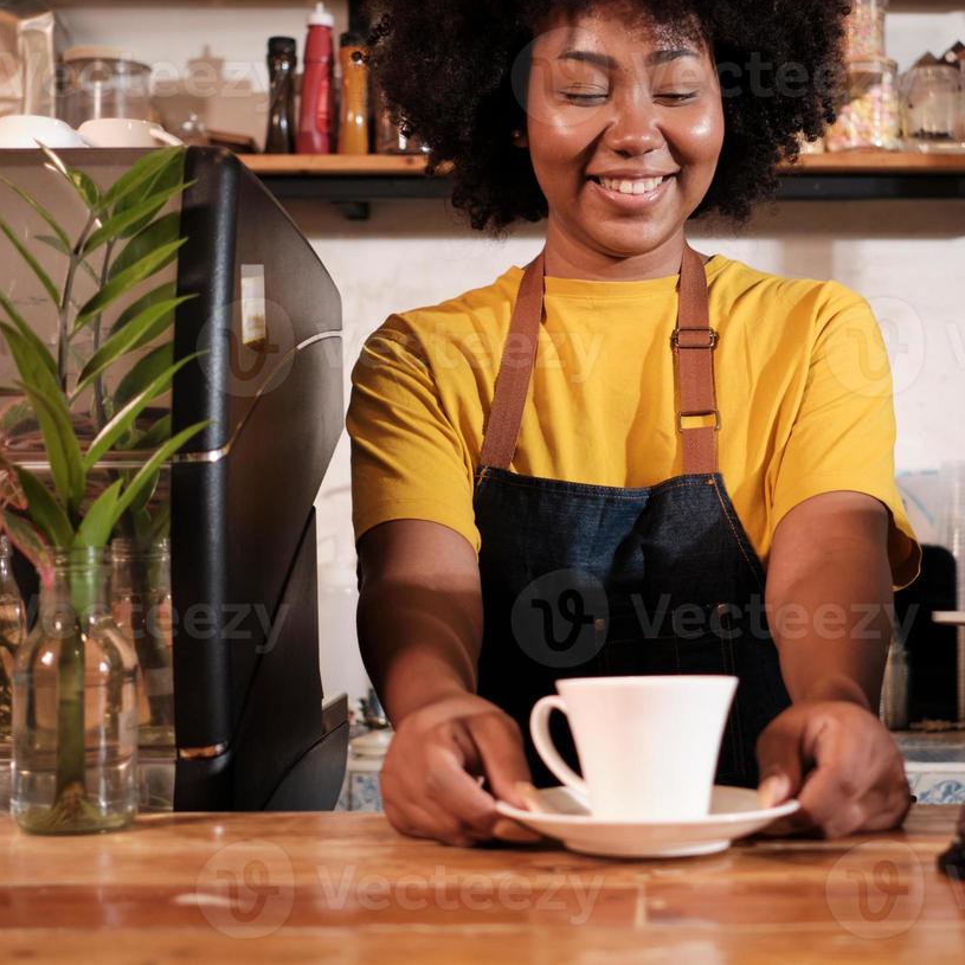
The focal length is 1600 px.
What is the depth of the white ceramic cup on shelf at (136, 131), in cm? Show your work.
Endpoints: (81, 138), (179, 138)
Real size ≈ 8.1 cm
Apparent size = 179 − 81 = 98 px
Distance = focal length × real size ÷ apparent size = 1600 × 8.1 ÷ 98 = 132.2 cm
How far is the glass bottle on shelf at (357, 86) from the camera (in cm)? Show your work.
Endpoints: (354, 32), (352, 155)
Real size ≈ 20.1 cm
Apparent size = √((354 − 352)² + (155 − 32)²) = 123 px
Distance = focal length × real size ÷ apparent size = 1600 × 20.1 ÷ 123 = 261.5 cm
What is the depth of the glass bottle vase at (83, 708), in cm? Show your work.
Endpoints: (76, 549), (74, 834)
Real size ≈ 15.9 cm
Apparent size = √((76 − 74)² + (834 − 549)²) = 285 px
Distance = focal length × real size ÷ apparent size = 1600 × 15.9 ÷ 285 = 89.3 cm
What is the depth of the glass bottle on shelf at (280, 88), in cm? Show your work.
Endpoints: (283, 36), (280, 154)
Real size ≈ 19.5 cm
Apparent size = √((283 − 280)² + (154 − 36)²) = 118 px
Distance = focal length × real size ÷ apparent size = 1600 × 19.5 ÷ 118 = 264.4 cm
